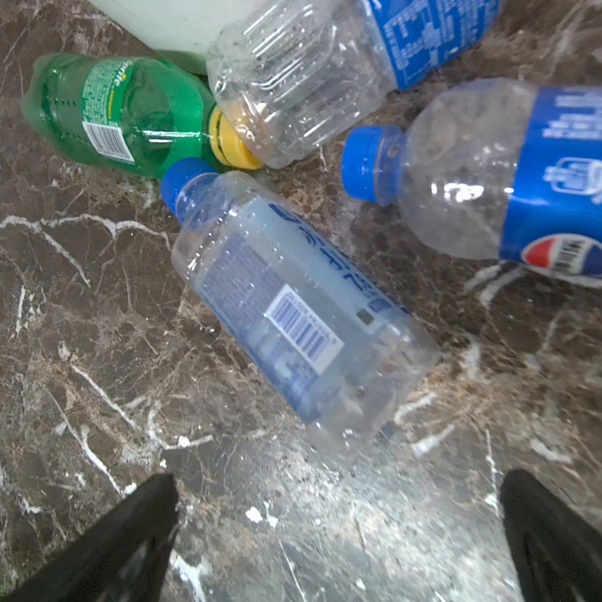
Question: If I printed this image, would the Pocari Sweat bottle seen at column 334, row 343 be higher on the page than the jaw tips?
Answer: yes

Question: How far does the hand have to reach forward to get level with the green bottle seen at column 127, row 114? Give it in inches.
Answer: 5.3 in

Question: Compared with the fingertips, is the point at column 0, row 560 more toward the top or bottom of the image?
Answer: bottom

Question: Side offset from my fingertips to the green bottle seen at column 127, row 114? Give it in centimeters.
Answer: 10.8 cm left

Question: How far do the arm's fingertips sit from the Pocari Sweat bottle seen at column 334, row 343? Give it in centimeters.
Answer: 4.5 cm

